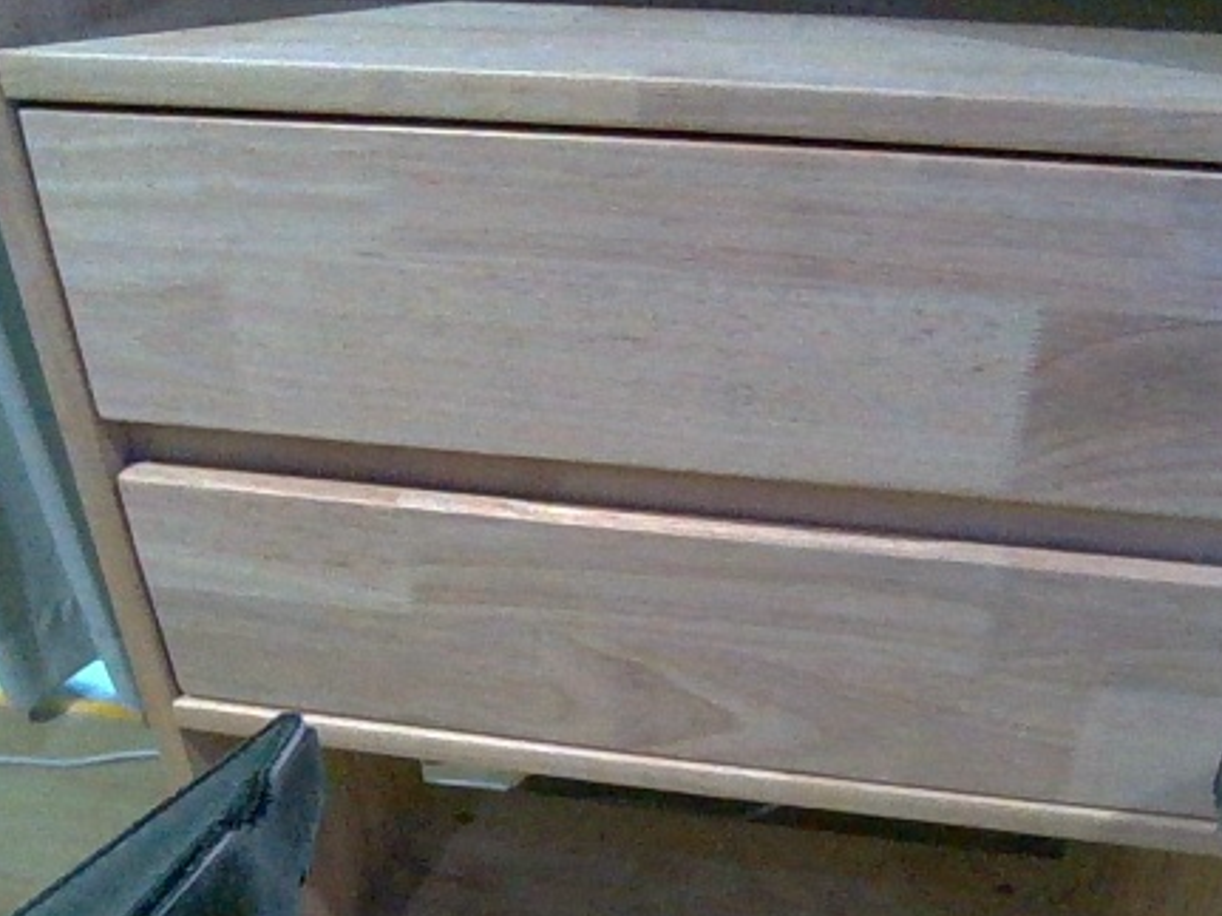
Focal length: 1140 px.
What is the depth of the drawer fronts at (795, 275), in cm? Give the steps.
True span ≈ 12.7 cm
Endpoints: (784, 479), (803, 148)
Apparent span = sqrt((803 - 784)^2 + (479 - 148)^2) = 332 px
Depth = focal length * true span / apparent span = 1140 * 12.7 / 332 = 43.6 cm
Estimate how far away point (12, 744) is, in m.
1.17
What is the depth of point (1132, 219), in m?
0.38
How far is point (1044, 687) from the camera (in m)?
0.48
